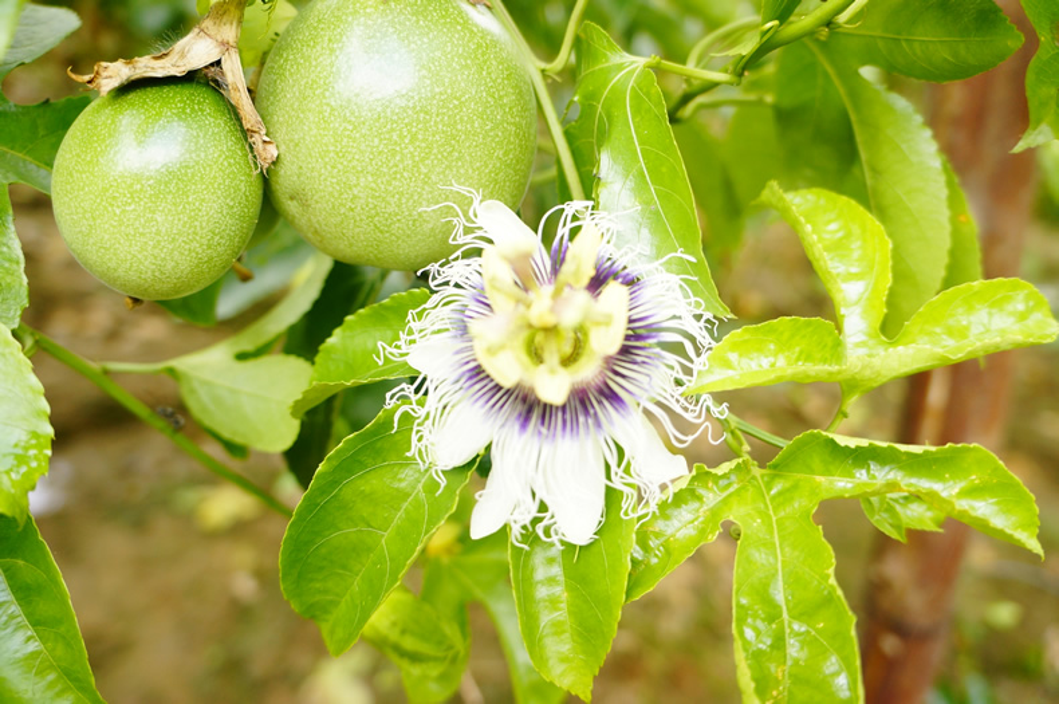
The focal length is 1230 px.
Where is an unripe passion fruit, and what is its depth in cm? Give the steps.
Location: (156, 189)
Opposite edges: (148, 299), (166, 85)
Apparent size = √((166 - 148)² + (299 - 85)²) = 215 px
Real size ≈ 4.7 cm
Distance from the camera = focal length · real size / apparent size = 1230 · 4.7 / 215 = 26.9 cm
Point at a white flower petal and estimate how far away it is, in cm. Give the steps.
Location: (573, 486)
Opposite edges: (569, 439), (579, 545)
Apparent size = √((579 - 569)² + (545 - 439)²) = 106 px
Real size ≈ 2.2 cm
Distance from the camera = focal length · real size / apparent size = 1230 · 2.2 / 106 = 25.5 cm
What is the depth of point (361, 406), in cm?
34.6
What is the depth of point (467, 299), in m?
0.267
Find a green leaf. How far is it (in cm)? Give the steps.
Location: (636, 162)
Opposite edges: (582, 26), (719, 315)
Apparent size = √((719 - 582)² + (315 - 26)²) = 320 px
Real size ≈ 6.8 cm
Distance from the camera = focal length · real size / apparent size = 1230 · 6.8 / 320 = 26.1 cm
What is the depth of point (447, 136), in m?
0.263
